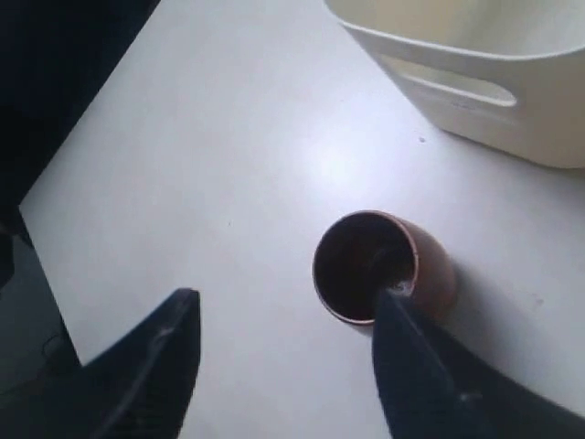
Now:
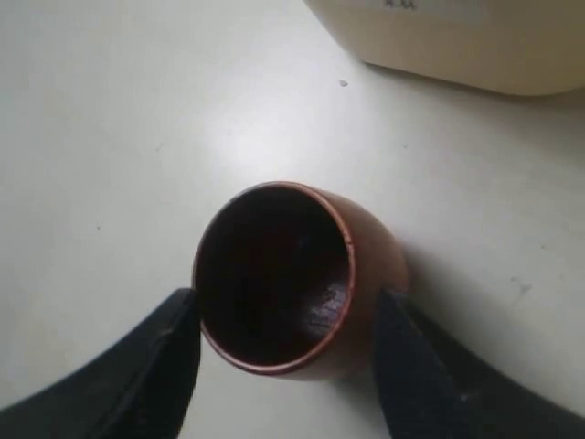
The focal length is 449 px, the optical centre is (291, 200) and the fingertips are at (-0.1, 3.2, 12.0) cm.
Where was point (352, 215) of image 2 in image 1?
[420, 237]
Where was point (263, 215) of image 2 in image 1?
[358, 231]
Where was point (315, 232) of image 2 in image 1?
[392, 247]
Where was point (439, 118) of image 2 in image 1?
[494, 175]
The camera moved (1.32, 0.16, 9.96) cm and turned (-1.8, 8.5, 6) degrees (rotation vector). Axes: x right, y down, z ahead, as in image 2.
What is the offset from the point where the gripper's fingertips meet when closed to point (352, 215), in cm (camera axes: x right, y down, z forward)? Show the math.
Match in image 1: (420, 237)
Lens distortion: small
With the camera's turn undone = (420, 237) rotated by (1.8, -8.5, -6) degrees = (353, 212)
Parallax in y = 212 - 215 = -3 px, too small to triangulate
Depth by eye ~ 16.1 cm
Right of the camera = (x - centre x) * depth / focal length = (352 - 291) * 16.1 / 449 = 2.2 cm
Down from the camera = (y - centre y) * depth / focal length = (215 - 200) * 16.1 / 449 = 0.5 cm
From the fingertips = (right, down, depth) - fingertips = (2.2, 0.5, 16.1) - (-0.1, 3.2, 12.0) = (2.3, -2.7, 4.1) cm
Would closing now pinch that exact spot? no
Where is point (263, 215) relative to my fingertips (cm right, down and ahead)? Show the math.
Match in image 1: (358, 231)
Lens distortion: small
With the camera's turn undone = (358, 231) rotated by (1.8, -8.5, -6) degrees = (293, 213)
Parallax in x = 293 - 263 = 30 px
Pixels from centre = 293 - 291 = 2 px
Depth = (focal length * move right - pixels from centre * move ahead) / parallax = (449 * 1.32 - 2 * 9.96) / 30 = (592.68 - 19.92) / 30 = 572.76 / 30 = 19.1 cm
Right of the camera = (x - centre x) * depth / focal length = (263 - 291) * 19.1 / 449 = -1.2 cm
Down from the camera = (y - centre y) * depth / focal length = (215 - 200) * 19.1 / 449 = 0.6 cm
From the fingertips = (right, down, depth) - fingertips = (-1.2, 0.6, 19.1) - (-0.1, 3.2, 12.0) = (-1.1, -2.6, 7.1) cm
Would closing now pinch that exact spot? no
